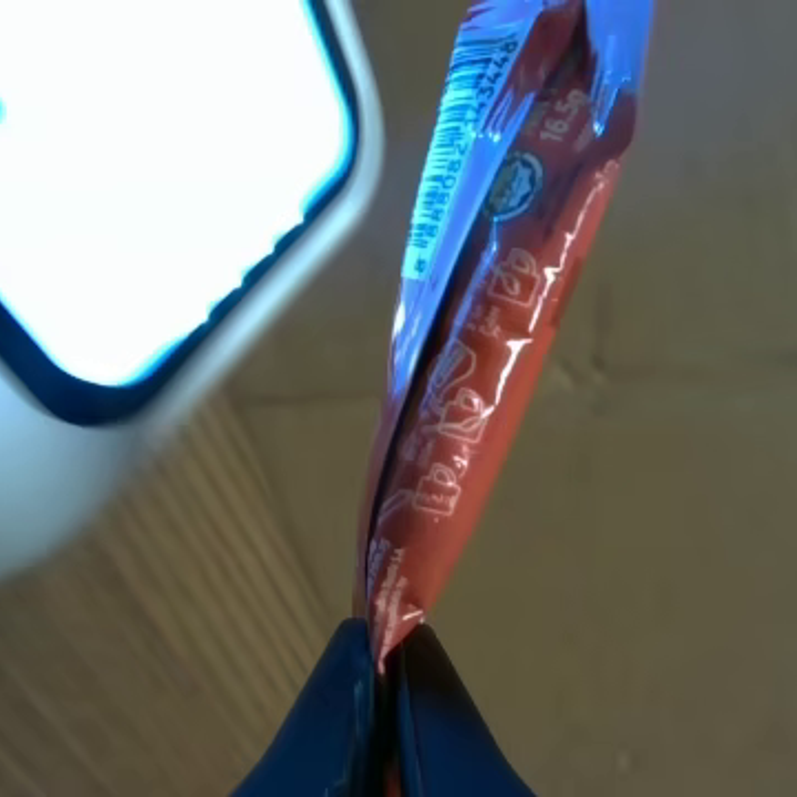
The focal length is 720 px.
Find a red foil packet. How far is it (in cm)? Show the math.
Pixel: (536, 122)
Opposite edges: (399, 305), (549, 343)
Apparent size = sqrt((549 - 399)**2 + (343 - 305)**2) = 155 px
Physical size ~ 1.8 cm
Depth = focal length * physical size / apparent size = 720 * 1.8 / 155 = 8.4 cm
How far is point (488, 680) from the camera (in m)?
0.308
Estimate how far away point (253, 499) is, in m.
0.244
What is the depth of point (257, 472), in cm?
24.6
